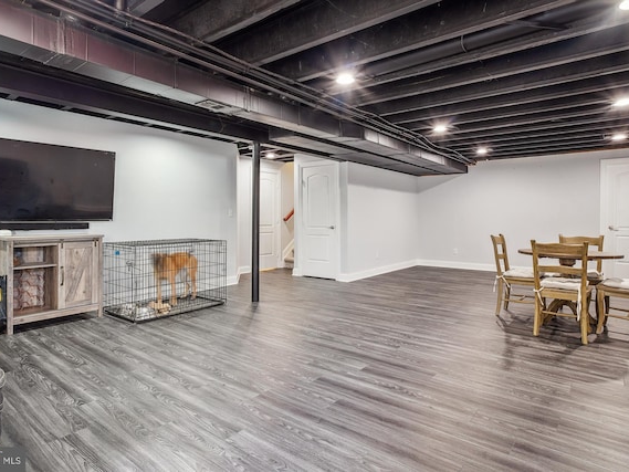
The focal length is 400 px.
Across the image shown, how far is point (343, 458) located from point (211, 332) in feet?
7.67

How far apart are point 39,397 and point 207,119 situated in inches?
133

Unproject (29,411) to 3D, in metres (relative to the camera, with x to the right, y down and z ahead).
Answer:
(-1.67, 1.03, 2.27)

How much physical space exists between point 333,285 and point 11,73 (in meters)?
5.05

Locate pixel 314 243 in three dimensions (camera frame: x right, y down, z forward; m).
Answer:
(-0.01, 0.15, 7.64)

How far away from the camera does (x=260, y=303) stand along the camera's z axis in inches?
207

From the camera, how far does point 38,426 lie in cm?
213

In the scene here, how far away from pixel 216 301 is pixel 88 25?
352 cm

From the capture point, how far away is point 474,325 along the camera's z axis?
435 centimetres

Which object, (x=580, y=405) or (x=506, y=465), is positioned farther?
(x=580, y=405)

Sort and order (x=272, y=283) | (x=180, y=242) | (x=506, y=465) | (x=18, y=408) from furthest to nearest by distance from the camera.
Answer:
(x=272, y=283)
(x=180, y=242)
(x=18, y=408)
(x=506, y=465)

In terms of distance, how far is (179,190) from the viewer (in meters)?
5.68

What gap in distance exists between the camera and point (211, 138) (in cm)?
606

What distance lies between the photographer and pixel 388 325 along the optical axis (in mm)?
4327

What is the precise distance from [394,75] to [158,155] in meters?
3.43

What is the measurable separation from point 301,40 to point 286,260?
6.49 m

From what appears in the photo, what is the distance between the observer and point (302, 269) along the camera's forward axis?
7.79m

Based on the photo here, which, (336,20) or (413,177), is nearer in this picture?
(336,20)

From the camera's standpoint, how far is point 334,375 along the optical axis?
116 inches

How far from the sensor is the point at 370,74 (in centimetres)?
344

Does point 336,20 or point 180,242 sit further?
point 180,242

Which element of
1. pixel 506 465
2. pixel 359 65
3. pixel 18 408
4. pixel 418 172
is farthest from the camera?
pixel 418 172

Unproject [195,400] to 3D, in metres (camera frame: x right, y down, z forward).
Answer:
(-0.76, 1.04, 2.49)
